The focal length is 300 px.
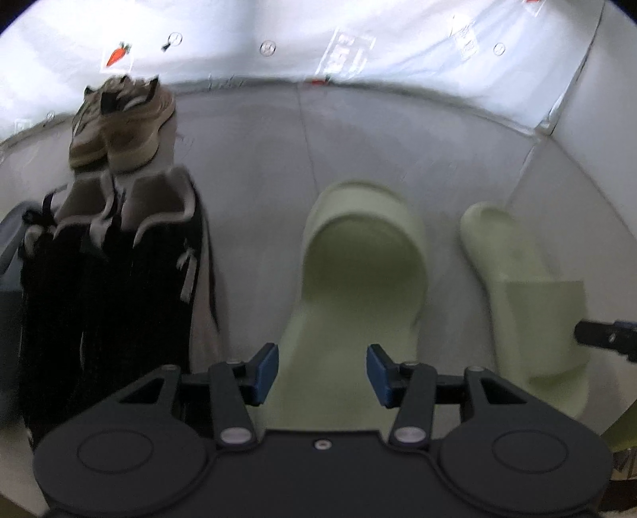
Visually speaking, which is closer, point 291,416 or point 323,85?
point 291,416

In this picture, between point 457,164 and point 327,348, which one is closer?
point 327,348

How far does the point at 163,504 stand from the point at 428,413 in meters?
0.07

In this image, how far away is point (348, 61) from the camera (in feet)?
1.60

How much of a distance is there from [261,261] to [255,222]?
5.0cm

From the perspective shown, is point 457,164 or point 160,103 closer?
point 160,103

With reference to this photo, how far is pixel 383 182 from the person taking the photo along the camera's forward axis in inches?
14.00

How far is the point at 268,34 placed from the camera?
426mm

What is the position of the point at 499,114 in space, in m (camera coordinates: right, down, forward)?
(0.474, -0.435, 0.604)

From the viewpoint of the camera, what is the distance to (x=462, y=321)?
257 mm

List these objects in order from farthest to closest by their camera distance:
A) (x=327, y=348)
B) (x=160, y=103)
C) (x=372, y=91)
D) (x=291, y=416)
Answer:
(x=372, y=91) → (x=160, y=103) → (x=327, y=348) → (x=291, y=416)

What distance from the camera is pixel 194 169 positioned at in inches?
13.09

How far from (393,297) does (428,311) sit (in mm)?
43

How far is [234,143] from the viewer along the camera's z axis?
0.37 metres

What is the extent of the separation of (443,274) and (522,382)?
0.14 metres

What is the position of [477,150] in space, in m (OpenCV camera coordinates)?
(0.292, -0.236, 0.468)

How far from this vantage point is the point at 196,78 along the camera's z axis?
476 mm

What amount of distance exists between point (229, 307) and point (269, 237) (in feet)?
0.27

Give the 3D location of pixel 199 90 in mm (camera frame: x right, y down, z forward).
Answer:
(-258, -388, 492)

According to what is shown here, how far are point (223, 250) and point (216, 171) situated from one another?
0.13 metres

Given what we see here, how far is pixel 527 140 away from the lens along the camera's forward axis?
0.59m

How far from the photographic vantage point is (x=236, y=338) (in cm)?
22.1

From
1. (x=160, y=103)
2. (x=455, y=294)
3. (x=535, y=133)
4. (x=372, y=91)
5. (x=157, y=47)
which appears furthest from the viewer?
(x=535, y=133)
